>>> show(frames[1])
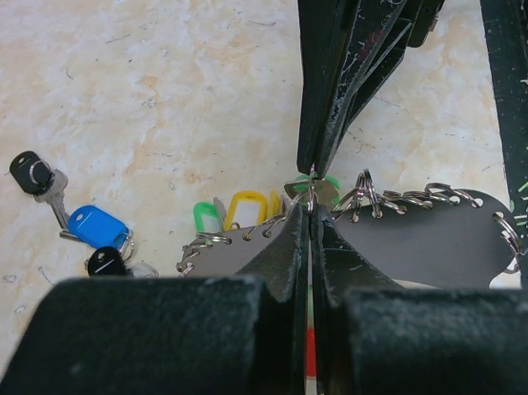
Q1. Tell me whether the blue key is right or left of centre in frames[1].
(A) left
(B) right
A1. A

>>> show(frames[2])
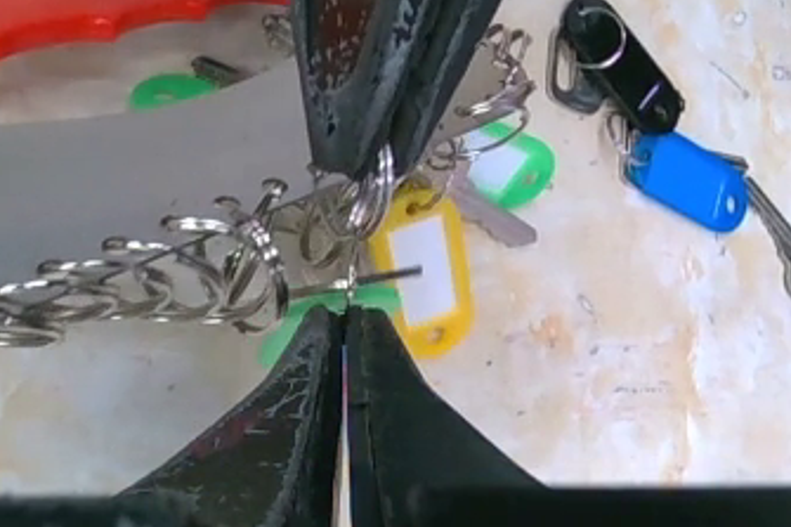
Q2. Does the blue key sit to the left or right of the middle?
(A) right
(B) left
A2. A

